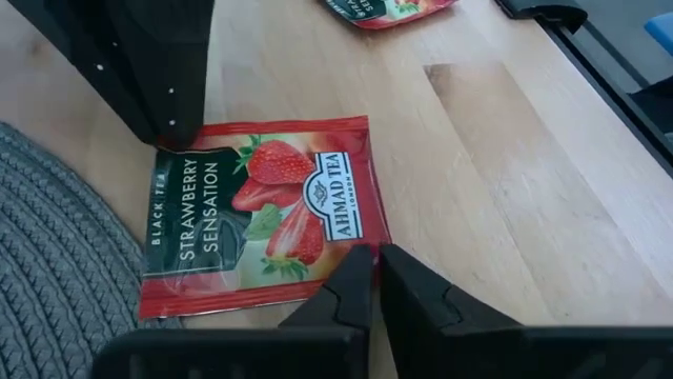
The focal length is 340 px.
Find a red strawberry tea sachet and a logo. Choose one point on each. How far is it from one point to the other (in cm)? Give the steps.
Red strawberry tea sachet: pixel (265, 199), depth ~ 10.0 cm
Logo: pixel (330, 198), depth ~ 10.2 cm
Difference across the image ~ 1.9 cm
Depth difference = 10.2 - 10.0 = 0.2 cm
Straight-line distance = sqrt(difference across the image**2 + depth difference**2) = sqrt(1.9**2 + 0.2**2) = 1.9 cm
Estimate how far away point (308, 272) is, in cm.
9.2
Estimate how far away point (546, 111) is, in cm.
13.5
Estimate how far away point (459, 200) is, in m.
0.110
